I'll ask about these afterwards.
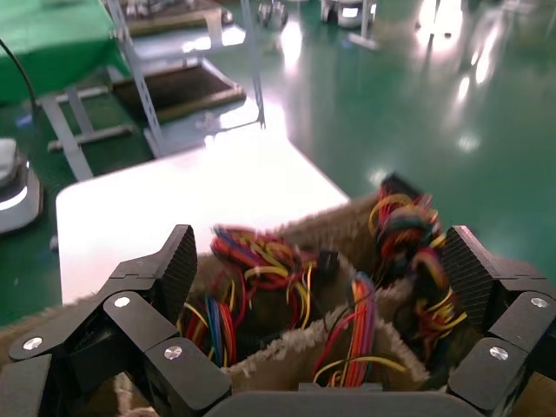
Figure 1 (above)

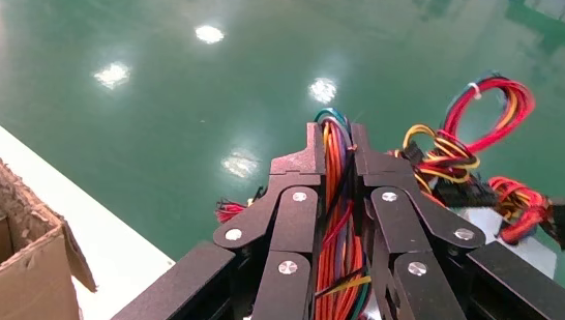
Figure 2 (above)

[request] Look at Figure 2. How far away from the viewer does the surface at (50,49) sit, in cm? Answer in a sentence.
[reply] The distance between the lens and the surface at (50,49) is 207 centimetres.
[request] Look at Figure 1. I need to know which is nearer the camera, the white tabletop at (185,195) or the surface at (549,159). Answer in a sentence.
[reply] Out of the white tabletop at (185,195) and the surface at (549,159), closest to the camera is the white tabletop at (185,195).
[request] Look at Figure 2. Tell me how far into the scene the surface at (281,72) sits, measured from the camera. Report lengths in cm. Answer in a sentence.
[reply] Relative to the camera, the surface at (281,72) sits at a depth of 229 centimetres.
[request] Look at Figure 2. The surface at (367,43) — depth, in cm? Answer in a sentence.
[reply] From the lens, the surface at (367,43) is about 275 centimetres away.
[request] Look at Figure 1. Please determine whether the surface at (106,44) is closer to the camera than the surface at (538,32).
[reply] Yes
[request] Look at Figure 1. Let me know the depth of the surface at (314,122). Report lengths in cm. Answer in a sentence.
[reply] The surface at (314,122) has a depth from the camera of 259 centimetres.
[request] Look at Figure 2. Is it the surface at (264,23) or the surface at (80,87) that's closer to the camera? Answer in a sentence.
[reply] Between the surface at (264,23) and the surface at (80,87), the one that comes first in depth is the surface at (80,87).
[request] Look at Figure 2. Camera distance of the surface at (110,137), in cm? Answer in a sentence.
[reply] The surface at (110,137) appears at a camera distance of 177 centimetres.
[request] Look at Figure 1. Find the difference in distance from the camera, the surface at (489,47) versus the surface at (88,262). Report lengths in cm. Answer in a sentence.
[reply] Behind the surface at (88,262), at a greater camera distance, sits the surface at (489,47), by 249 centimetres.
